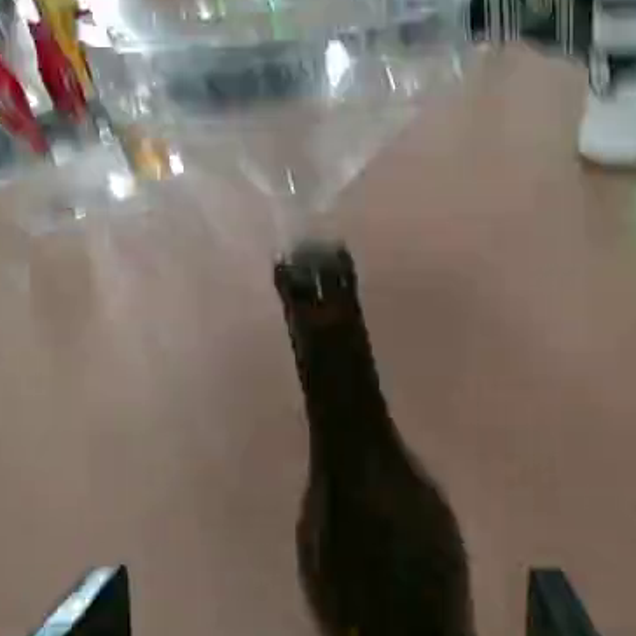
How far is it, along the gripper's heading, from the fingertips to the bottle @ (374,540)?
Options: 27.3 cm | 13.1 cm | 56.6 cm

13.1 cm

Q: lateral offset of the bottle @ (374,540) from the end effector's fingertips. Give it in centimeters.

right 0.9 cm

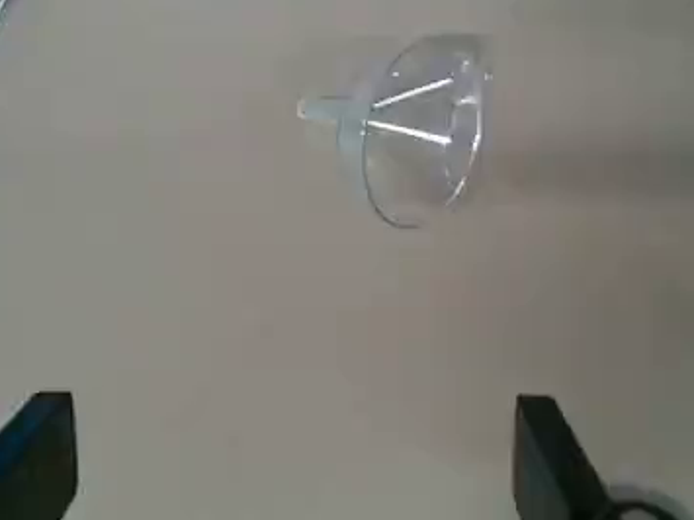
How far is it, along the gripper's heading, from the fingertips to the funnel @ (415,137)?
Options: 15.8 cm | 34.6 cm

34.6 cm

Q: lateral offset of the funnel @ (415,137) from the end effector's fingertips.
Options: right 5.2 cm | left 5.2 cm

right 5.2 cm

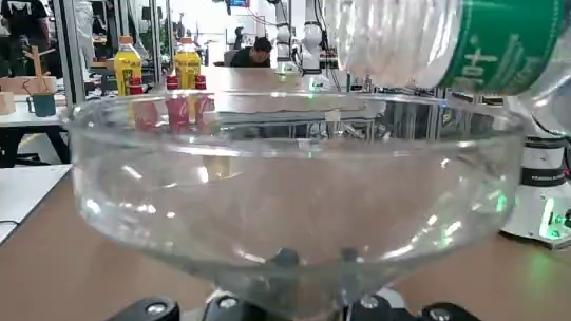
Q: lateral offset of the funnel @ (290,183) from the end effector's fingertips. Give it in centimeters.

left 0.1 cm

